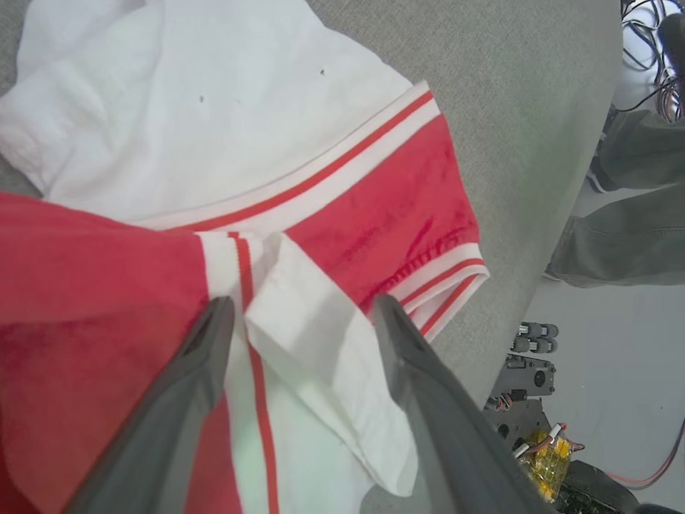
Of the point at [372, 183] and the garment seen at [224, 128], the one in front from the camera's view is the garment seen at [224, 128].
